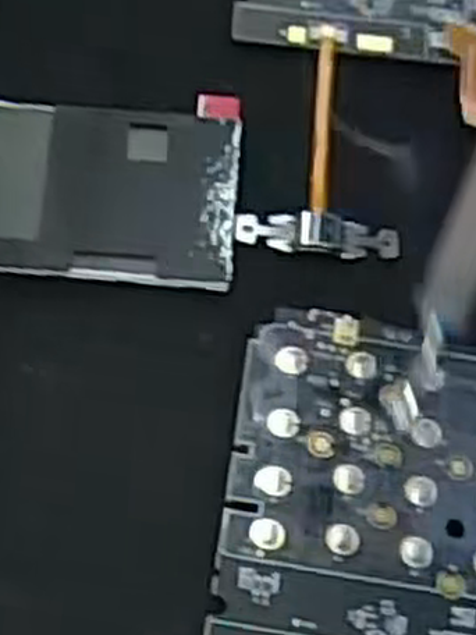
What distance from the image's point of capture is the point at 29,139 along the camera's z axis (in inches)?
9.55

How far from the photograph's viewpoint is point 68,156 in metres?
0.241

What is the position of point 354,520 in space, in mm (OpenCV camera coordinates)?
(23, 39, 206)

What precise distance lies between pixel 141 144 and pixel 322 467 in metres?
0.085

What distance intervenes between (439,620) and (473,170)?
86mm

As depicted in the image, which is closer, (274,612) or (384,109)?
(274,612)

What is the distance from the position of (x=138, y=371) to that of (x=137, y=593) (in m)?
0.048

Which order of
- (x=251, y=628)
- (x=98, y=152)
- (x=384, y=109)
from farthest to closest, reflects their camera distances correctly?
1. (x=384, y=109)
2. (x=98, y=152)
3. (x=251, y=628)

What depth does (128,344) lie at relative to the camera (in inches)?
8.86

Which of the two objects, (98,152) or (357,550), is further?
(98,152)

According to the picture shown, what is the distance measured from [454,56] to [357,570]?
0.128 metres

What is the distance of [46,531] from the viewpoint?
204 millimetres

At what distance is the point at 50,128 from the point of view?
0.244 metres

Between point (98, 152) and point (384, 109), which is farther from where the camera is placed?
point (384, 109)

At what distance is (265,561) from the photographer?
0.200 m

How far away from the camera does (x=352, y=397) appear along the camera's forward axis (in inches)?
8.57

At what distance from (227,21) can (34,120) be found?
0.177 ft

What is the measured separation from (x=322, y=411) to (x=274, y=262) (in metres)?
0.038

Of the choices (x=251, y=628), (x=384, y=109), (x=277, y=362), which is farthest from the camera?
(x=384, y=109)

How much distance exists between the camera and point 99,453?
213 mm

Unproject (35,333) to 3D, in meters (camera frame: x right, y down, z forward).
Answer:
(-0.043, 0.003, 0.224)

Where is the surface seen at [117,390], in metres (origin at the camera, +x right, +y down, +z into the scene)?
(-0.025, 0.015, 0.220)

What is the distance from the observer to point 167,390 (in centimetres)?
22.1
